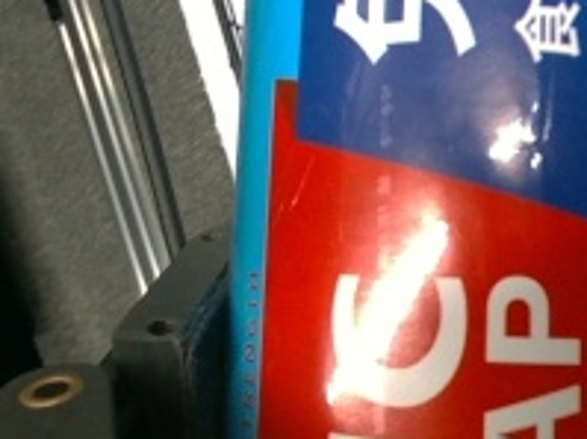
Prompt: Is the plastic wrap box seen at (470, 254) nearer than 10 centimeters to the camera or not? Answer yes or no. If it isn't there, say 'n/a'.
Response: yes

